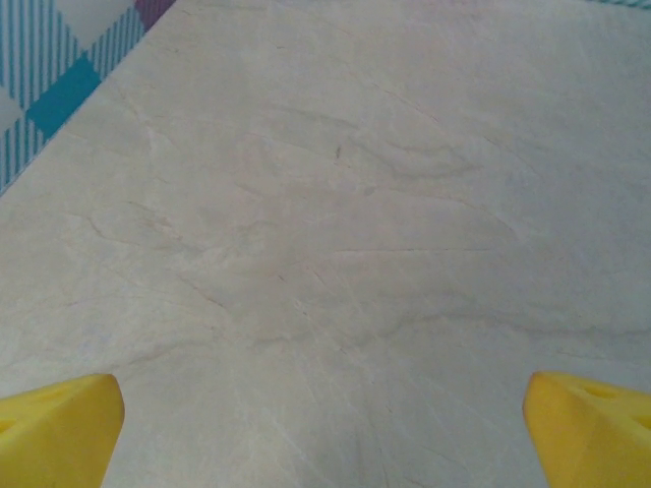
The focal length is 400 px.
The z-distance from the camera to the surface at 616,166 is 11.3 inches.
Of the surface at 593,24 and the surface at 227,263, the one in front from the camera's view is the surface at 227,263.
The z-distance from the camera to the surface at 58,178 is 11.8 inches.
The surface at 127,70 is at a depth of 14.0 inches.
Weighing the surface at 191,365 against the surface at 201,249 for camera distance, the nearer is the surface at 191,365.
